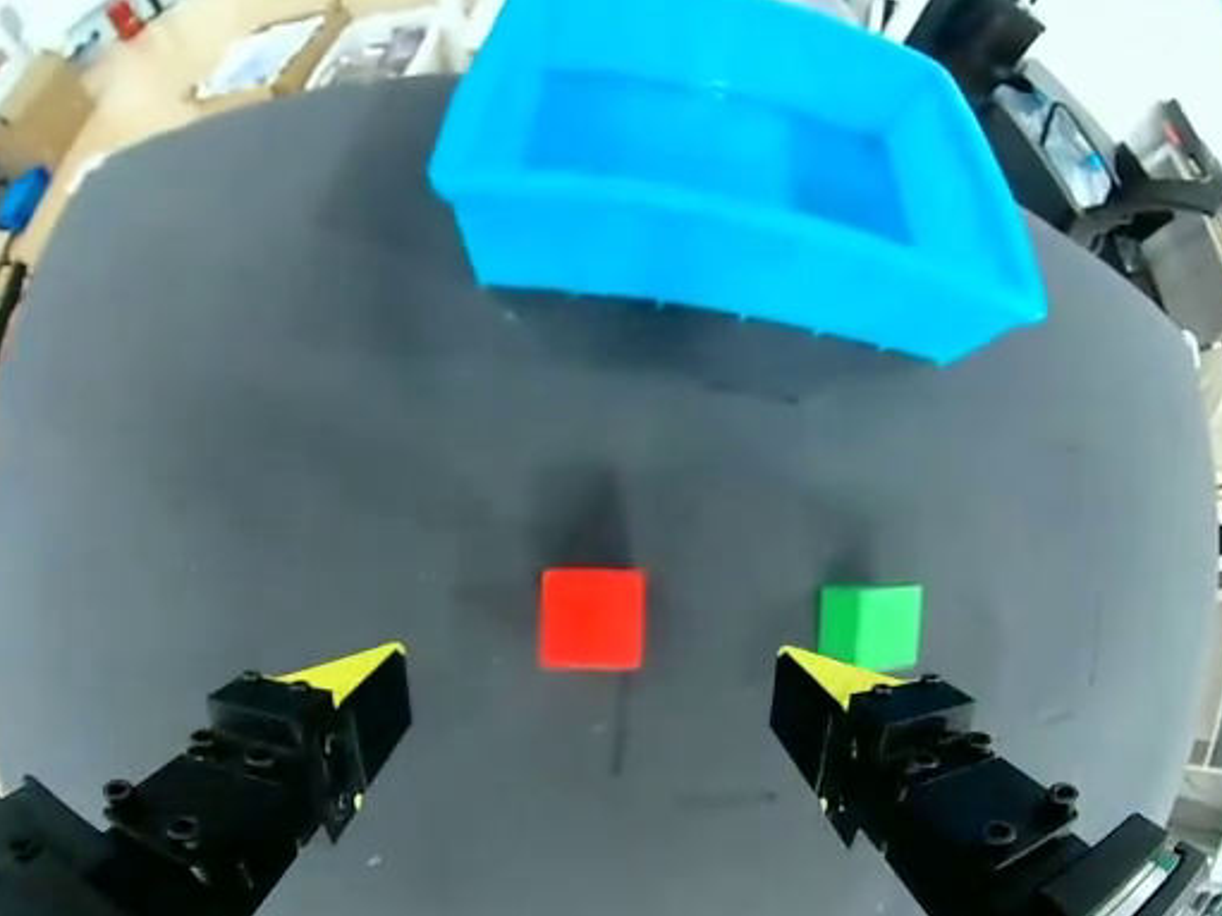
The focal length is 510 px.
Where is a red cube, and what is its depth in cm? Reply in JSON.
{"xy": [594, 606], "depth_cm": 14.5}
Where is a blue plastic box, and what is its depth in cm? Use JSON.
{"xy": [668, 139], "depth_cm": 21.0}
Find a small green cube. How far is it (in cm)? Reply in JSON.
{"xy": [869, 623], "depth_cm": 14.9}
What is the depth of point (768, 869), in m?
0.16
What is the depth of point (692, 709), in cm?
16.8
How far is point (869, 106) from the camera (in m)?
0.20
